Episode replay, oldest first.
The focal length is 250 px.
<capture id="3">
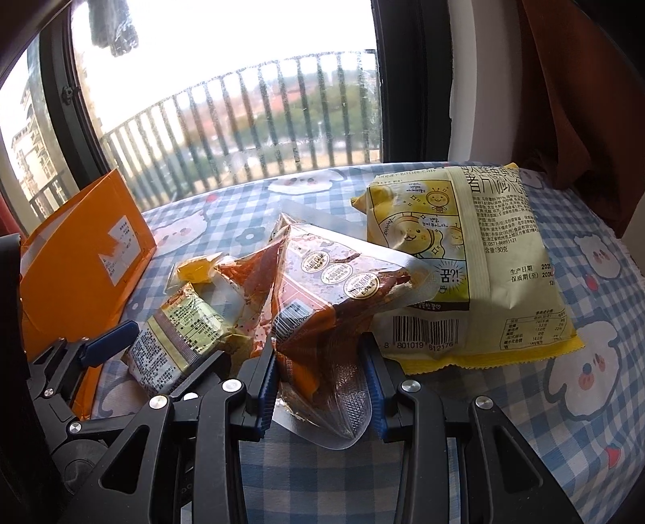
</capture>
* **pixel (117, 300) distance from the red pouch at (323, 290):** 23 cm
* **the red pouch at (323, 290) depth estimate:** 11 cm
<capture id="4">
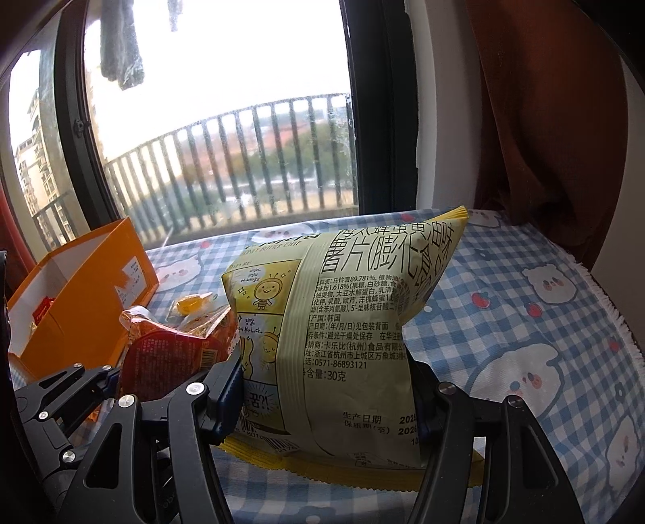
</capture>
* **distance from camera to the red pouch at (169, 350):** 12 cm
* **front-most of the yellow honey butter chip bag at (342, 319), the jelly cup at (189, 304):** the yellow honey butter chip bag
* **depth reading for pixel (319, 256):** 10 cm
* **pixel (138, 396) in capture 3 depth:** 14 cm
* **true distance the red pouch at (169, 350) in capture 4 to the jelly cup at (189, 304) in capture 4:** 15 cm
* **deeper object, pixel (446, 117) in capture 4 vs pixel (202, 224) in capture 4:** pixel (202, 224) in capture 4
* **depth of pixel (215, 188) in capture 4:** 57 cm
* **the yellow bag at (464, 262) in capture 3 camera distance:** 11 cm
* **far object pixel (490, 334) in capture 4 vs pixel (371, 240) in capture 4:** pixel (490, 334) in capture 4
